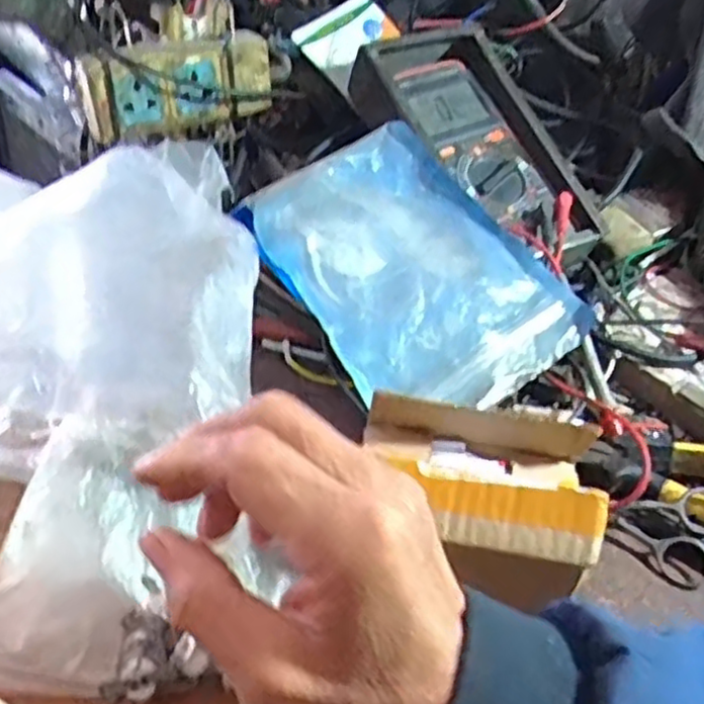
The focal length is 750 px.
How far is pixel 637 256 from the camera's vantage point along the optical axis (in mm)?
617

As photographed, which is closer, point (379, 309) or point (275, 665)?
point (275, 665)

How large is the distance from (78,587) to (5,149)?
1.00 meters

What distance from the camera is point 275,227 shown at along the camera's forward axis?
1.619 ft

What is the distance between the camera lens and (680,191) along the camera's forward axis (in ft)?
2.17

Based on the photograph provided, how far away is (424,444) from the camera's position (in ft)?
1.23

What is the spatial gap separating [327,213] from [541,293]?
0.15m

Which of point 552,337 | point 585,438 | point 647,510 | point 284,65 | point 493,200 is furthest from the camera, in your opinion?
point 284,65

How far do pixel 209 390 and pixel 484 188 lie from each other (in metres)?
0.30

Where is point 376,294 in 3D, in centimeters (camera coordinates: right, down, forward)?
(1.6, -3.6, 47.9)

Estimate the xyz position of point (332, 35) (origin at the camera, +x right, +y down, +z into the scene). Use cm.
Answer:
(-1.7, -26.7, 63.7)

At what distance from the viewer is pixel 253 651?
221 millimetres

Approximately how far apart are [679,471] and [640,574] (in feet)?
0.25

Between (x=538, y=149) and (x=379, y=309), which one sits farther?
(x=538, y=149)

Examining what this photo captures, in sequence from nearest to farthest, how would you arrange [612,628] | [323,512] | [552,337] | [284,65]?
[323,512] < [612,628] < [552,337] < [284,65]

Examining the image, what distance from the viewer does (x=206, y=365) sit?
35.5cm

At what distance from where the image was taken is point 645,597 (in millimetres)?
380

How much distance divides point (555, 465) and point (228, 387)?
0.17 meters

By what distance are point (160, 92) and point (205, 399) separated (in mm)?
293

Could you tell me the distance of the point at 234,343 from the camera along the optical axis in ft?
1.35

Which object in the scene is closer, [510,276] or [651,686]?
[651,686]

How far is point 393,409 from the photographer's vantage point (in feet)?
1.21

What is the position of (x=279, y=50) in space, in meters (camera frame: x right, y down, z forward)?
(-0.060, -0.250, 0.623)
